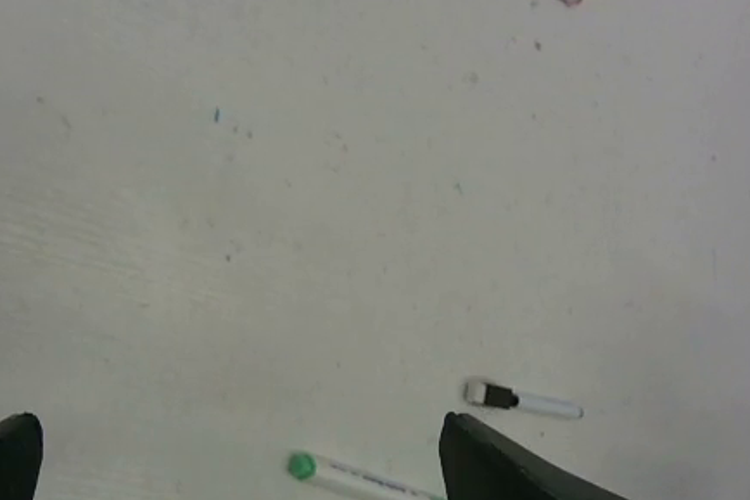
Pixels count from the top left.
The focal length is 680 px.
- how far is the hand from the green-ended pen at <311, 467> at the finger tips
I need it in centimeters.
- around 18.2 cm
